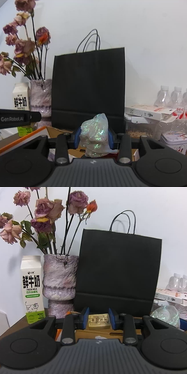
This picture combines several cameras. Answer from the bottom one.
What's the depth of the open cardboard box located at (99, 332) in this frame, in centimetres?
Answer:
31.9 centimetres
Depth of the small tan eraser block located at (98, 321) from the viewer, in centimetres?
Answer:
13.0 centimetres
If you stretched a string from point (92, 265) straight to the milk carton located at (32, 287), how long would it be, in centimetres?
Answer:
20.3 centimetres
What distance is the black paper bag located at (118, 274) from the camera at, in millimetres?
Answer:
311 millimetres
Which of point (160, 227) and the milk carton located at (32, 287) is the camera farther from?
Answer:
point (160, 227)
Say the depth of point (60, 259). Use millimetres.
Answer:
302 millimetres
